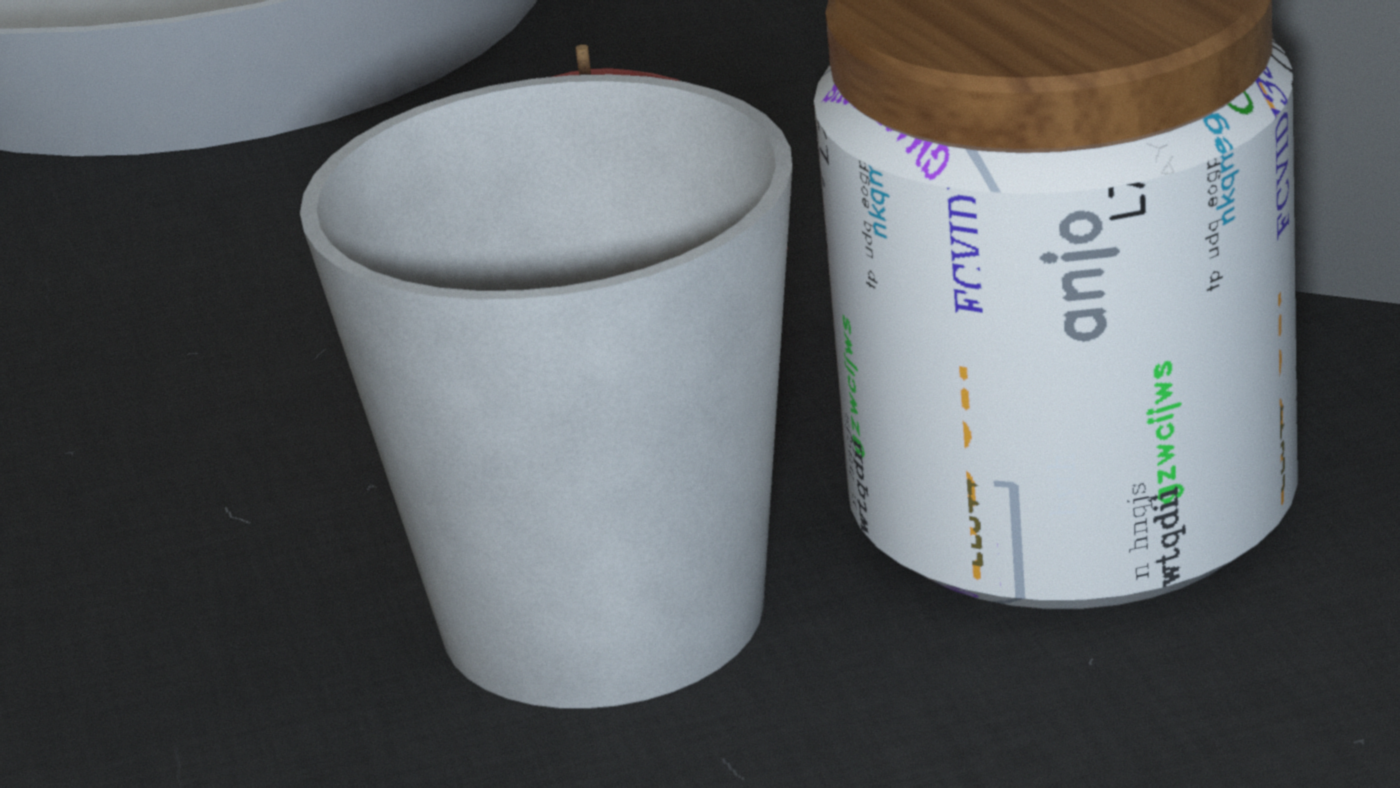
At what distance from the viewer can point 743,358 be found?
0.629 m

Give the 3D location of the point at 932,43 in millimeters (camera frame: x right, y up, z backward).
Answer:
(42, 63, -632)

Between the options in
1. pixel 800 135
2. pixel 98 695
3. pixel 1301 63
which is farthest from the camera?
pixel 800 135

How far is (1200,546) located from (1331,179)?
4.89 inches

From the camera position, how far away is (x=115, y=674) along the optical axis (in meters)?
0.683

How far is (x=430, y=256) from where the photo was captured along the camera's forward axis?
676 millimetres

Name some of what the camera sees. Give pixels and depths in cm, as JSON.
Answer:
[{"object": "cup", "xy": [577, 399], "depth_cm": 61.3}]

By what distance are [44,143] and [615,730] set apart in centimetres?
31.0

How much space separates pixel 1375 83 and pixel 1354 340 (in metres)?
0.055

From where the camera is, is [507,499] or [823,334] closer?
[507,499]

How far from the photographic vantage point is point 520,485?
626 millimetres

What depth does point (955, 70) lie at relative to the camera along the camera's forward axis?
62.1 centimetres

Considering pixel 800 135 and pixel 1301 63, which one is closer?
pixel 1301 63

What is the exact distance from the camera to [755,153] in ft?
2.141

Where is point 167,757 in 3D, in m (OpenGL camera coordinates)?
(-0.100, -0.068, -0.657)

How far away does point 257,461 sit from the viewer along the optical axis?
750mm

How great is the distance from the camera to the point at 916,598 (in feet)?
2.230

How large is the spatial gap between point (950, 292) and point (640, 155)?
74 millimetres
